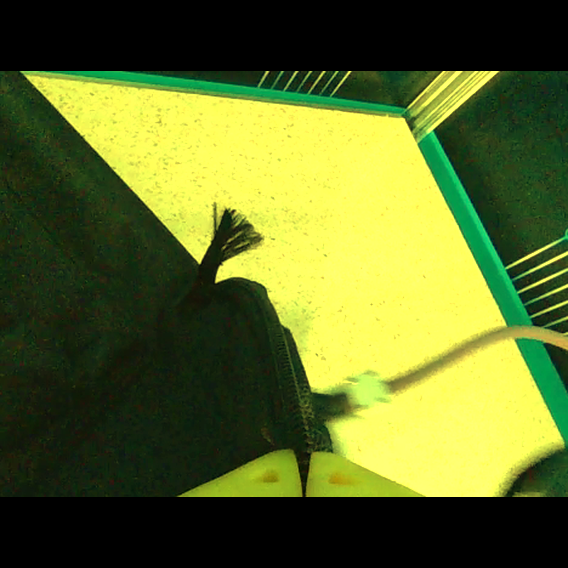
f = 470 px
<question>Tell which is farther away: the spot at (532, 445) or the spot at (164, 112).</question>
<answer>the spot at (532, 445)</answer>
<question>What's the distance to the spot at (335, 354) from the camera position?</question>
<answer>41.4cm</answer>
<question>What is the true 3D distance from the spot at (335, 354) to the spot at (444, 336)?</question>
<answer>15.5cm</answer>
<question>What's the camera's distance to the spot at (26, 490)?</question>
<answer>21.2cm</answer>
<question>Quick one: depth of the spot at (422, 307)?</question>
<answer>50.3cm</answer>
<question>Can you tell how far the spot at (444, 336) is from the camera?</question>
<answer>50.2cm</answer>
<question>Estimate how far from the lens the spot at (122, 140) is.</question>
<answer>39.6cm</answer>
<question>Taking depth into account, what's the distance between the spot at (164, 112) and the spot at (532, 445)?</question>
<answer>50.8cm</answer>
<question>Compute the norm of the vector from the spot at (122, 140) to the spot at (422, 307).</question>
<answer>33.3cm</answer>
